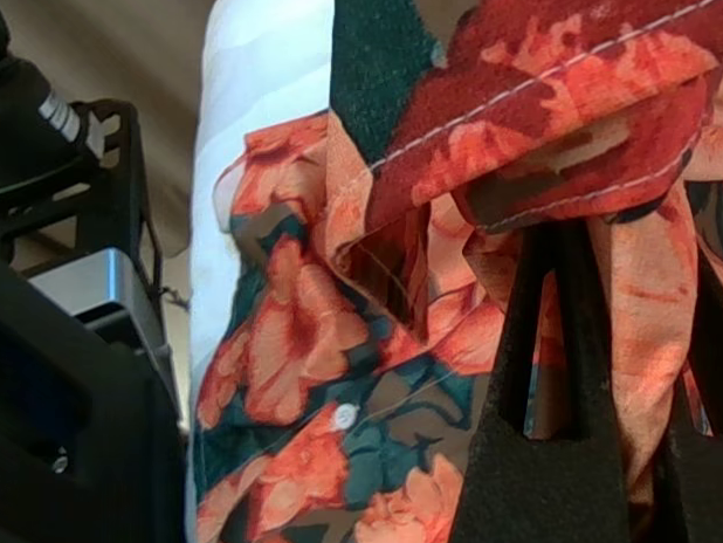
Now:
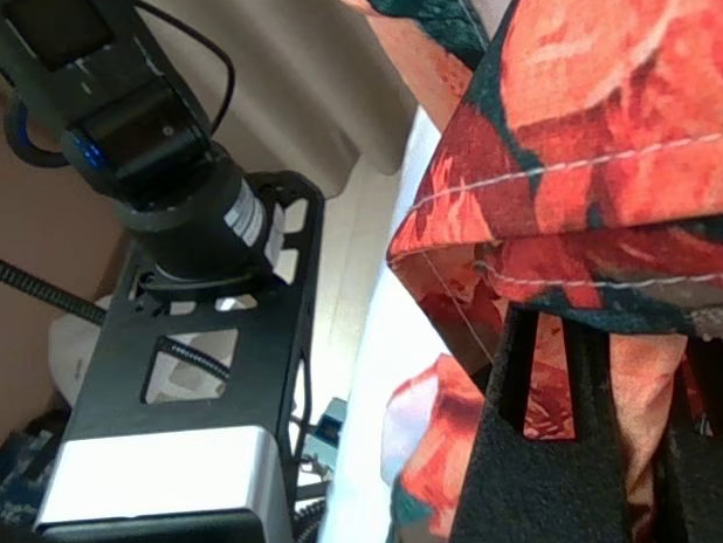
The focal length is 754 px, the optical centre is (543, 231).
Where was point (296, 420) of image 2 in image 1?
[132, 259]
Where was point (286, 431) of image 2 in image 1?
[123, 264]
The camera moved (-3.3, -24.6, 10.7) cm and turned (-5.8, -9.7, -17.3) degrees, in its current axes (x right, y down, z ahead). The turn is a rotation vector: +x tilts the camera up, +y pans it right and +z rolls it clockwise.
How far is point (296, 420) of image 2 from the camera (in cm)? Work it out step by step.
Same point in image 1: (132, 259)
Lens distortion: small
Without the rotation = (132, 259) rotated by (5.8, 9.7, 17.3) degrees = (301, 87)
Shift in y = 87 − 420 = -333 px
Pixels from centre = 87 − 231 = -144 px
Depth = (focal length × move down − pixels from centre × move ahead) ÷ shift = (754 × (-24.6) − (-144) × 10.7) ÷ (-333) = (-18548.4 − (-1540.8)) ÷ (-333) = -17007.6 ÷ (-333) = 51.1 cm
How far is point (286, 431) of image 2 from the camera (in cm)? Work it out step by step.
Same point in image 1: (123, 264)
Lens distortion: small
Without the rotation = (123, 264) rotated by (5.8, 9.7, 17.3) degrees = (292, 89)
Shift in y = 89 − 431 = -342 px
Pixels from centre = 89 − 231 = -142 px
Depth = (focal length × move down − pixels from centre × move ahead) ÷ shift = (754 × (-24.6) − (-142) × 10.7) ÷ (-342) = (-18548.4 − (-1519.4)) ÷ (-342) = -17029 ÷ (-342) = 49.8 cm
